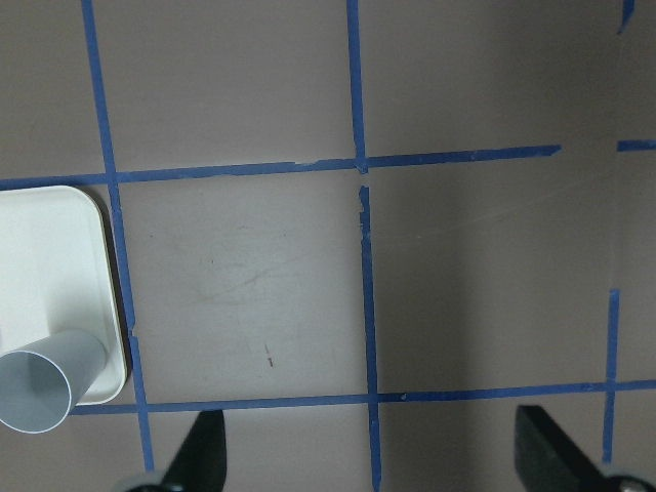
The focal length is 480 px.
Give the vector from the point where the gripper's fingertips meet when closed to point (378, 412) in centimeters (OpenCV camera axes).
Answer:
(3.7, 11.3, 33.3)

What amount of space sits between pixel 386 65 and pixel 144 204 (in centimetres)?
26.5

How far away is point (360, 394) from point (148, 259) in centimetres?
25.4

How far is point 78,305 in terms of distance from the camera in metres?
0.477

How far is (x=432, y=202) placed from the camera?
1.490 ft

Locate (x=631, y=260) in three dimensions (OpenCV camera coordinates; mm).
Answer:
(292, 13, 460)

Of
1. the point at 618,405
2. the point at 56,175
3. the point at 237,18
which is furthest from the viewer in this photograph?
the point at 618,405

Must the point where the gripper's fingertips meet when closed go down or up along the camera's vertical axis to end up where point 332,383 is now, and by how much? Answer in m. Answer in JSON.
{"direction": "down", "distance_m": 0.082}

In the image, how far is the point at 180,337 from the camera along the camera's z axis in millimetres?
484

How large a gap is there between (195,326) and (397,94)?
0.300m

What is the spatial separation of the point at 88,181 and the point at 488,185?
0.382 m

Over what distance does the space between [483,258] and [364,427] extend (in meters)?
0.213

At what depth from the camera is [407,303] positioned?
472 mm

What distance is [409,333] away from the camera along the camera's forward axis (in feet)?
1.568

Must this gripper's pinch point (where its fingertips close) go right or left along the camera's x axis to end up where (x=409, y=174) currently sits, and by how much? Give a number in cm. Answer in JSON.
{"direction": "right", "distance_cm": 6.2}

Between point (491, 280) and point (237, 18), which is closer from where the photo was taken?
point (237, 18)

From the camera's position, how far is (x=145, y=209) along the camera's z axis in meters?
0.461

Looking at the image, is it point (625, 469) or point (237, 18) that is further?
point (625, 469)

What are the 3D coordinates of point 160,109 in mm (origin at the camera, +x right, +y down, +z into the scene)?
(-159, -130, 444)

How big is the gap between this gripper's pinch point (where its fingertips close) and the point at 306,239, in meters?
0.312

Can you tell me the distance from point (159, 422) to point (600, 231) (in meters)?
0.485

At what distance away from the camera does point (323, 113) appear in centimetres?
44.2

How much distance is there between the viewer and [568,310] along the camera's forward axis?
470mm

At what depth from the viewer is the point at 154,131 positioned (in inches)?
17.64

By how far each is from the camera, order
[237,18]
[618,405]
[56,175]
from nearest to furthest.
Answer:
[237,18]
[56,175]
[618,405]

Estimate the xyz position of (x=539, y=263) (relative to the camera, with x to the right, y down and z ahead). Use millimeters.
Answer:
(203, 16, 462)

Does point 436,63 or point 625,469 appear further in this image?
point 625,469
